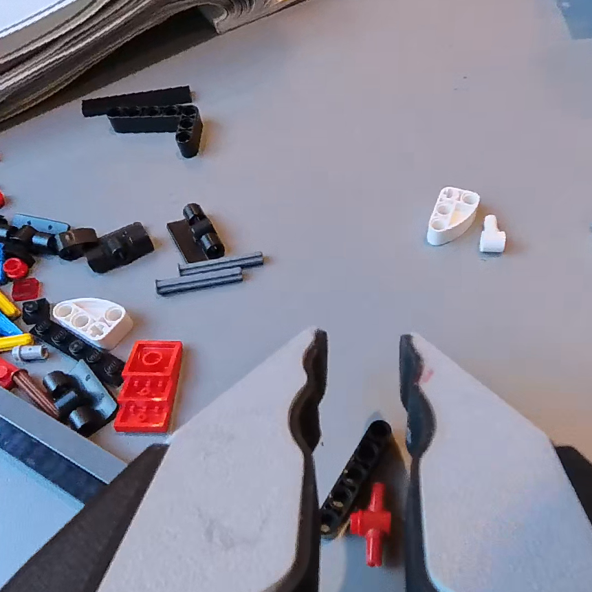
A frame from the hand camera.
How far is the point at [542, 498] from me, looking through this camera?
7.6 cm
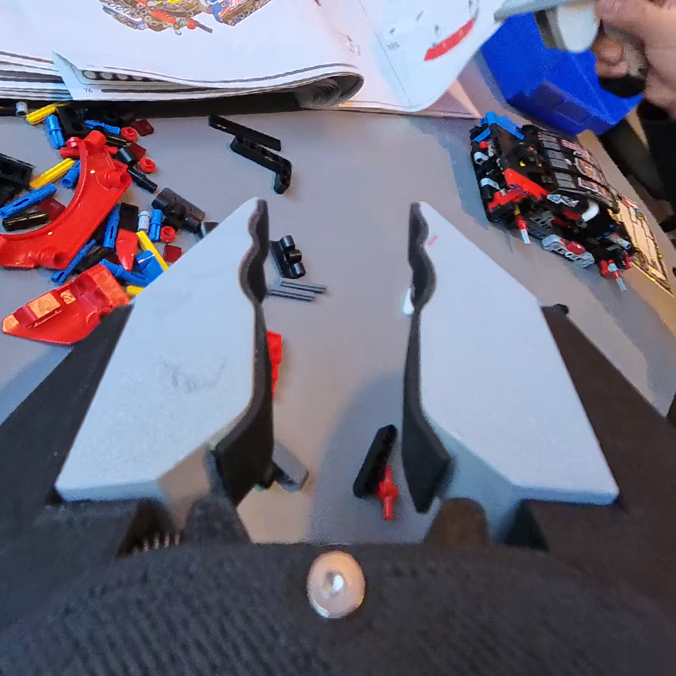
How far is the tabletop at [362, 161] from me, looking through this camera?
34.4 cm
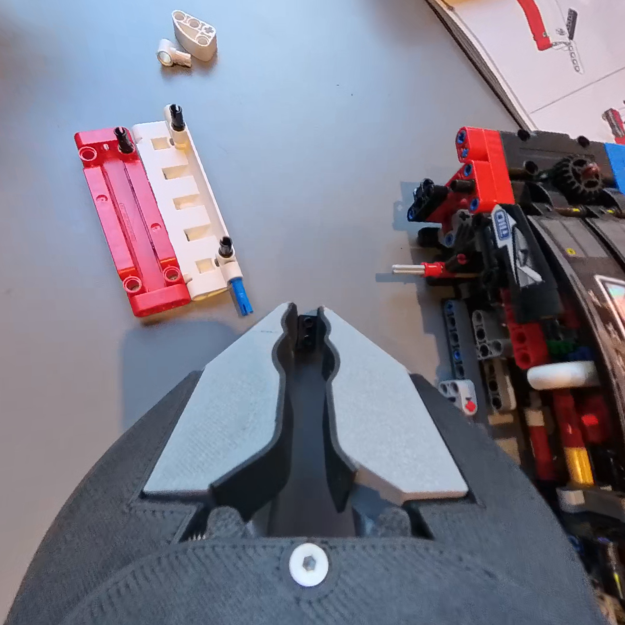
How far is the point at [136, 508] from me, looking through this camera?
5.7 cm
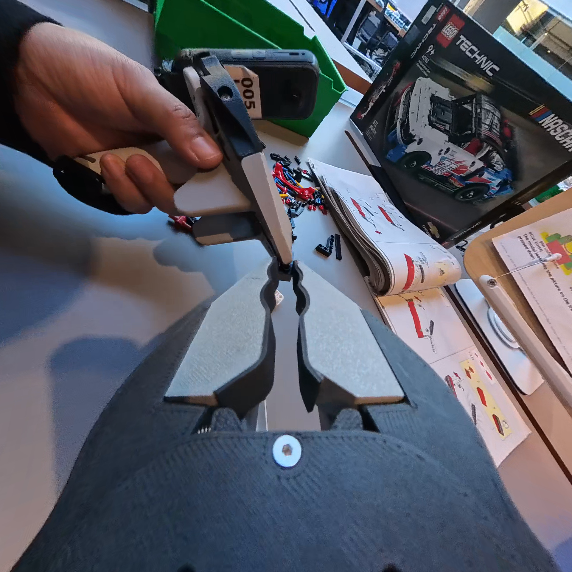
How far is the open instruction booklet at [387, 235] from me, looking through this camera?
38.0 cm
